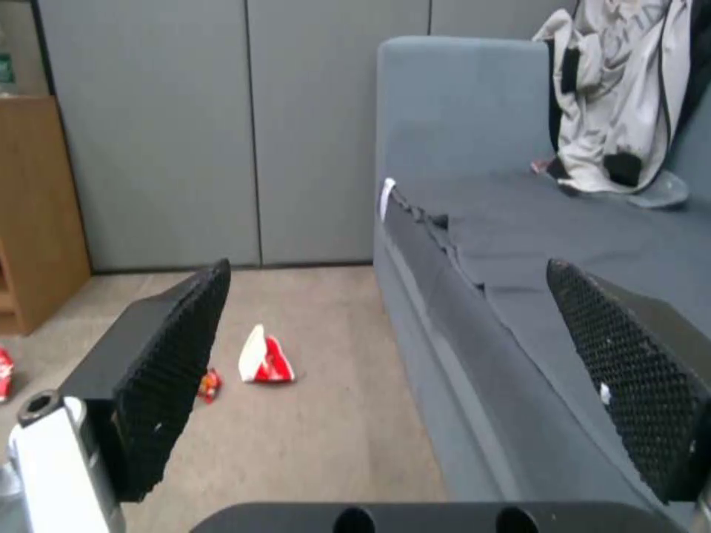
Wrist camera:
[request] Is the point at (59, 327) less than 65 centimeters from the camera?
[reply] no
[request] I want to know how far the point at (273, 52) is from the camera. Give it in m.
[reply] 1.090 meters
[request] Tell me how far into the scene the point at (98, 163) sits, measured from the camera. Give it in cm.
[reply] 111.0 centimeters
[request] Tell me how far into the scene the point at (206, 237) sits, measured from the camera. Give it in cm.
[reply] 123.9 centimeters
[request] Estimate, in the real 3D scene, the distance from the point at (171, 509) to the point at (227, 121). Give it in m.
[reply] 0.849 meters
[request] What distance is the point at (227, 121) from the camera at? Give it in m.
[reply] 1.132 meters
